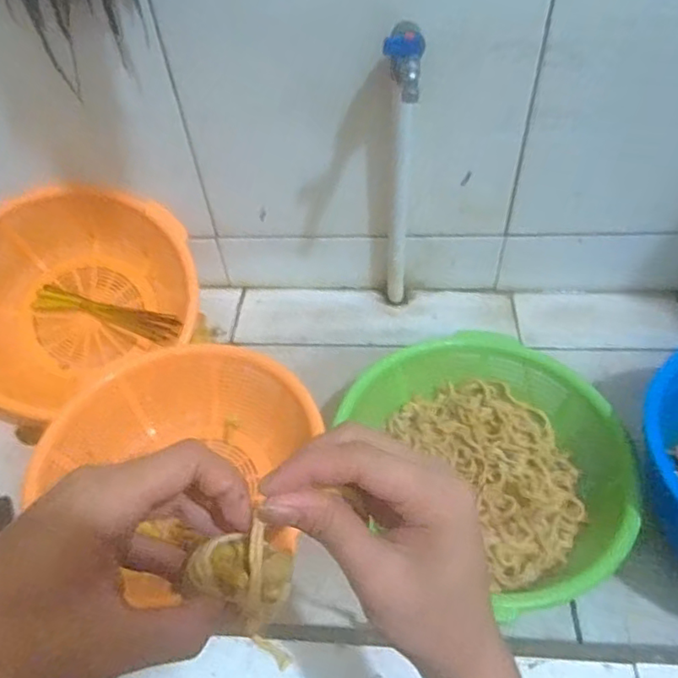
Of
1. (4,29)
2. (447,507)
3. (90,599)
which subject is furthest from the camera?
(4,29)

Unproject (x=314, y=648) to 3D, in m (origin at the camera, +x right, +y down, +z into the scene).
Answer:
(-0.020, 0.247, 0.466)

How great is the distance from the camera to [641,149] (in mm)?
680

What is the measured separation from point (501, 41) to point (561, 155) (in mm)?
163

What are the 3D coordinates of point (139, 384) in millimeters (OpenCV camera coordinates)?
(-234, 54, 684)

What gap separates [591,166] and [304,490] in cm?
62.2

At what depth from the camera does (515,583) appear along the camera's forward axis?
536mm

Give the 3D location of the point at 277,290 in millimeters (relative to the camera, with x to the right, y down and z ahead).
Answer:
(-93, -74, 883)

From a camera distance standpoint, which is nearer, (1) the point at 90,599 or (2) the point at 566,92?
(1) the point at 90,599

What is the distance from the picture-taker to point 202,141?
70.9 cm

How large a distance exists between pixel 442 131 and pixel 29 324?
59.7 centimetres

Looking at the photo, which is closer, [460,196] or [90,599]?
[90,599]

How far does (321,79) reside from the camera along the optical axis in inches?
25.62

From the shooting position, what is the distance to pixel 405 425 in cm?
66.8

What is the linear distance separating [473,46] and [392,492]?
528 millimetres

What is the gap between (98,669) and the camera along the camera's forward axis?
20.3 centimetres

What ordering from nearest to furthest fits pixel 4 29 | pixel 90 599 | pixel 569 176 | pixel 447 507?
pixel 90 599, pixel 447 507, pixel 4 29, pixel 569 176

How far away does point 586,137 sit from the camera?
2.213 ft

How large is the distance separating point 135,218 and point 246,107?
0.21m

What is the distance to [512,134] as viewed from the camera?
67.6cm

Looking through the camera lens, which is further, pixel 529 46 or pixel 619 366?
pixel 619 366

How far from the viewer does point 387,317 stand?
2.751ft

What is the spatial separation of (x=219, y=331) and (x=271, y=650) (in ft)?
1.54
